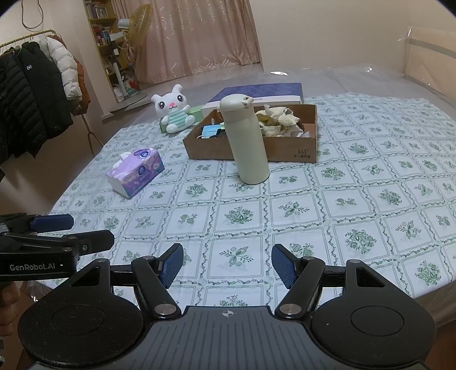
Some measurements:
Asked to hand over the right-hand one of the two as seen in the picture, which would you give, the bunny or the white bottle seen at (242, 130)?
the white bottle
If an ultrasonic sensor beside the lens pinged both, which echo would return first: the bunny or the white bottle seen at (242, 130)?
the white bottle
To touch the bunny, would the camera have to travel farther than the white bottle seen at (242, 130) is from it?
yes
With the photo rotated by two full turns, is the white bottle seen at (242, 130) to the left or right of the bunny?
right
